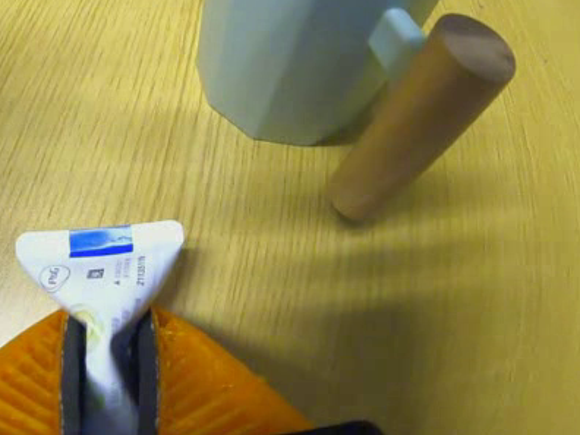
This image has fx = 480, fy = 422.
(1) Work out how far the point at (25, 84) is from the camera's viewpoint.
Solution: 0.173 m
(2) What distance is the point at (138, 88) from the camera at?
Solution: 0.189 m
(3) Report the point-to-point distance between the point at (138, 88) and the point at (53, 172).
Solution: 0.057 m
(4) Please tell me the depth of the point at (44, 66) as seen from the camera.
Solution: 0.179 m
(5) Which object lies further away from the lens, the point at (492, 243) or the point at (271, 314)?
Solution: the point at (492, 243)
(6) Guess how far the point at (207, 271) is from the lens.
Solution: 0.170 m
